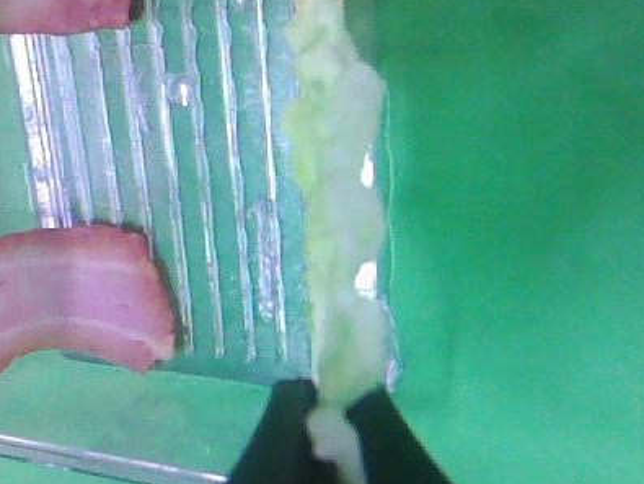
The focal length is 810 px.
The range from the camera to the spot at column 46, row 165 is 26 cm.
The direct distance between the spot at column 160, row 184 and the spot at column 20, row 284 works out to 6 cm.
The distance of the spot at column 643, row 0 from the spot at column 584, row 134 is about 3 cm.
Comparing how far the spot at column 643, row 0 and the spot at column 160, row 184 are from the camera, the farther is the spot at column 160, row 184.
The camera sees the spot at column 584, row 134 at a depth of 20 cm.
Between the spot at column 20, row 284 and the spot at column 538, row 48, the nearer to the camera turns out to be the spot at column 538, row 48.
